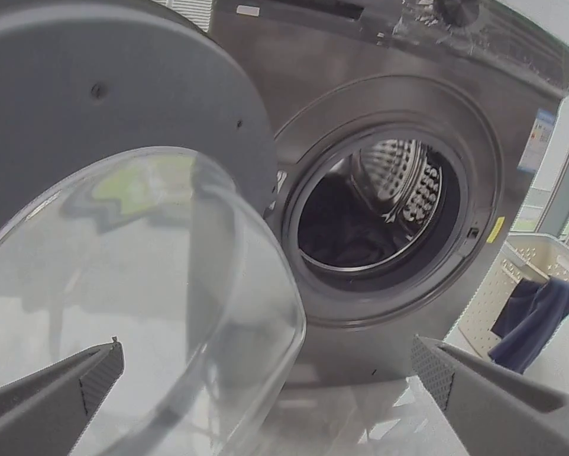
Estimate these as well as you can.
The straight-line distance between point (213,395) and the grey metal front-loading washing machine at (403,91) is 42.7 centimetres.
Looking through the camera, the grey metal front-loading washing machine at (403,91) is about 36.7 centimetres away.
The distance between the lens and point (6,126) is 8.1 centimetres.
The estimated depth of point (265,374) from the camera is 29.6 centimetres.
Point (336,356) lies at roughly 64.0 centimetres from the camera.
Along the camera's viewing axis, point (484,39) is 32.7 centimetres out.
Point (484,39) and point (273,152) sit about 33.2 centimetres from each other.
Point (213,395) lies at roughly 30.1 centimetres from the camera.
